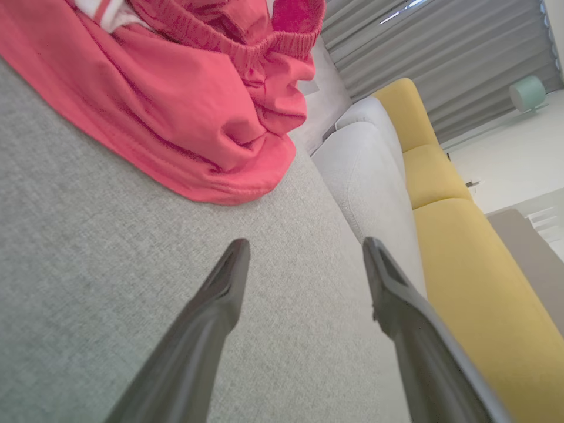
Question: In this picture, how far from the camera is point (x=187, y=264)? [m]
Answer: 0.162 m

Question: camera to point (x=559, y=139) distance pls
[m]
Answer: 1.981 m

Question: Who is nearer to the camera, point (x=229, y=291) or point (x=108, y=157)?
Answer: point (x=229, y=291)

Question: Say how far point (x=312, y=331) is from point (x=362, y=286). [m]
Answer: 0.140 m

